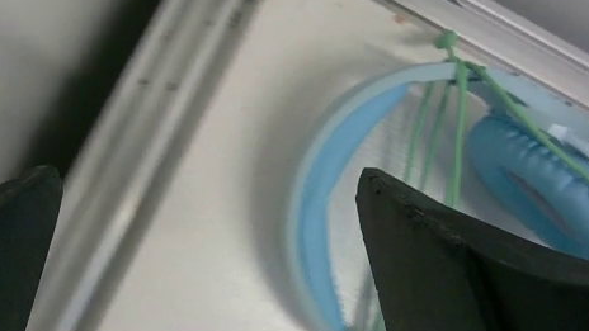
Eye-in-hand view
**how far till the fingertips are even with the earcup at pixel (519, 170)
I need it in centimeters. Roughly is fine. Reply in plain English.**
Looking down the gripper's axis, the fingertips are behind the earcup at pixel (519, 170) by 7 centimeters.

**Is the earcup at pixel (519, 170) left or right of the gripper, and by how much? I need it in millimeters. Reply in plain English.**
Relative to the jaws, the side-to-side position of the earcup at pixel (519, 170) is 171 millimeters to the right.

